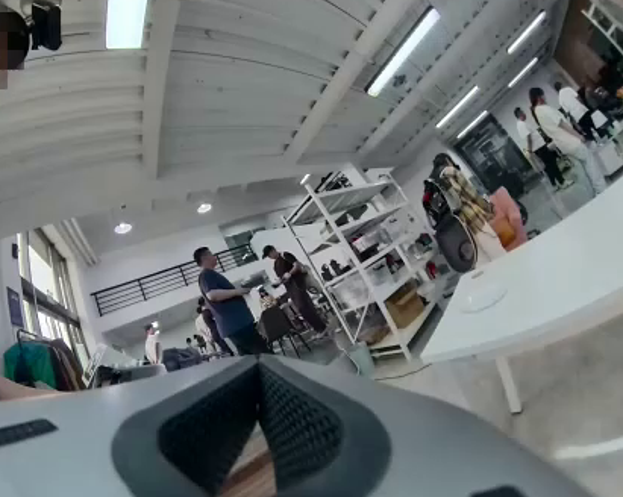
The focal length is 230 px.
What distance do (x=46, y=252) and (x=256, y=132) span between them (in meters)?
5.94

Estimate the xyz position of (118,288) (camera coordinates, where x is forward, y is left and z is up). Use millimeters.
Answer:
(5603, 6043, -1361)

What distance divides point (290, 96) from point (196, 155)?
4.361 ft

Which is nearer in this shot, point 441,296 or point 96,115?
point 96,115

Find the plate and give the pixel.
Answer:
(481,300)

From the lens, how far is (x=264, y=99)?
7.297 feet

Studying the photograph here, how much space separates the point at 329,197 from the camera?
9.271ft

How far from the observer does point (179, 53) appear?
4.051 ft

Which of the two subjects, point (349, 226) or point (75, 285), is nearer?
point (349, 226)

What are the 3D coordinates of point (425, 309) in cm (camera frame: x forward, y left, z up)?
(270.3, -138.9, -73.1)

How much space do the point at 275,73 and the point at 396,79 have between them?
1.62 metres

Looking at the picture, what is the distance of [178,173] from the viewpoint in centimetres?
221.9

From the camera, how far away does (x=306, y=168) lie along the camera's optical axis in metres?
3.72

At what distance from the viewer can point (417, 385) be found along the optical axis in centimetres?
173.2

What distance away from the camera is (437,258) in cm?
387.9

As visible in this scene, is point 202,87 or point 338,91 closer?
point 202,87

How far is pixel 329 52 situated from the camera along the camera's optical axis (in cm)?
207.3

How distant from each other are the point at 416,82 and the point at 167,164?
432.6cm
